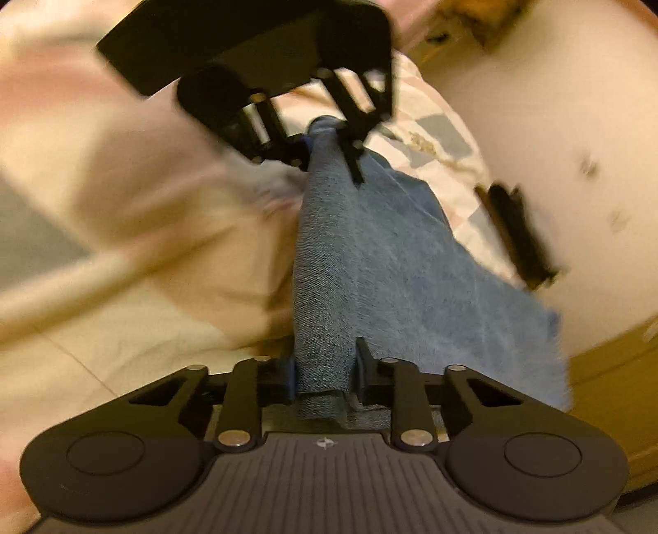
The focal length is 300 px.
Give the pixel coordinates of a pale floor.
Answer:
(576, 123)

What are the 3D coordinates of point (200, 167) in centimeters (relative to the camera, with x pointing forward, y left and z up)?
(18.4, 8.3, 7.5)

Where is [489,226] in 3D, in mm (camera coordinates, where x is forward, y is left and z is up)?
(533, -314, 103)

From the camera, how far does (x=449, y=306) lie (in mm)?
251

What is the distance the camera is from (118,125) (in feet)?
0.50

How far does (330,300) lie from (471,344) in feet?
0.57

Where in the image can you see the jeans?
(370, 263)

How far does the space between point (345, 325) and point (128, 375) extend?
0.10 meters

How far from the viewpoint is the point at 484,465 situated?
0.150 feet

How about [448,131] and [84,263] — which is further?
[448,131]

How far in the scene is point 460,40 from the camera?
1426 millimetres

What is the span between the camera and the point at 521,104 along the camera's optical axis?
132.7 centimetres

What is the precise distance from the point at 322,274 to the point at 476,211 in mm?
483

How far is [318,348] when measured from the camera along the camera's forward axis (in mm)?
120

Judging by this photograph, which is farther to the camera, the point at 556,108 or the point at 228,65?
the point at 556,108

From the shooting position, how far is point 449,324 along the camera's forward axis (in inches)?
9.52

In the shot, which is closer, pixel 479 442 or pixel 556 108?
pixel 479 442

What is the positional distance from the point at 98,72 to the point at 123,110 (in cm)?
7.0

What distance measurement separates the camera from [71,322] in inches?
3.93
